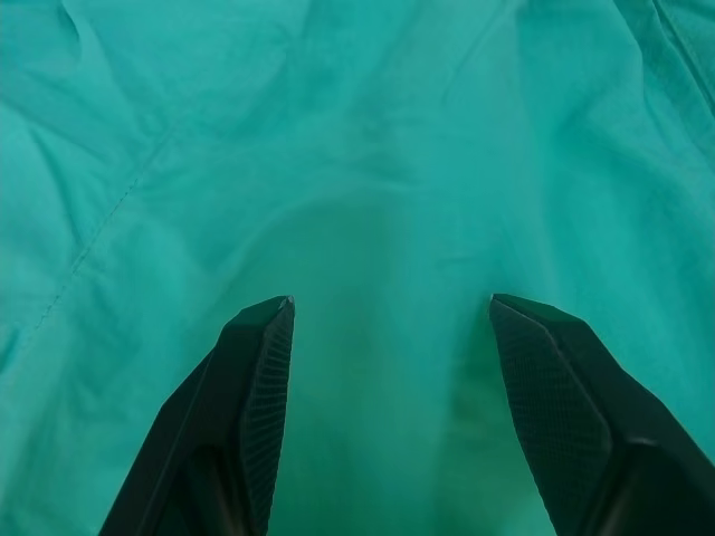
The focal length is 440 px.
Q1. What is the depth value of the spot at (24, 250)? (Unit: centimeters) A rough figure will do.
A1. Maybe 12 centimeters.

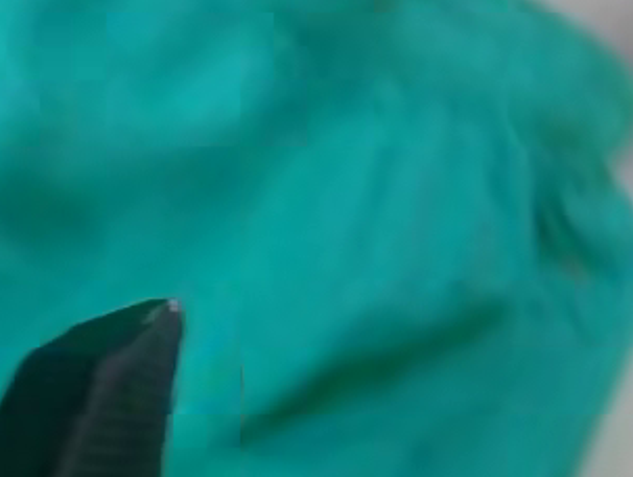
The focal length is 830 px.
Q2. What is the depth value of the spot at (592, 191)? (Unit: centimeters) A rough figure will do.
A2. Maybe 22 centimeters.

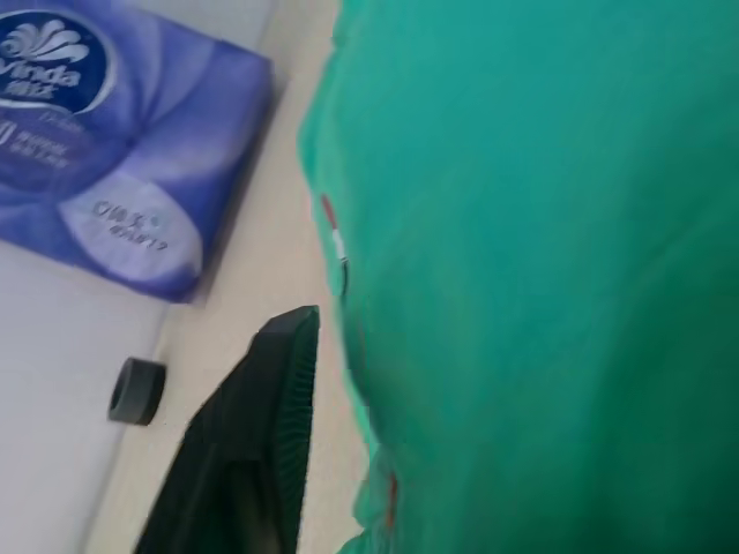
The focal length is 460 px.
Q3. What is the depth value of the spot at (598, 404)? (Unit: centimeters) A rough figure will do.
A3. Maybe 10 centimeters.

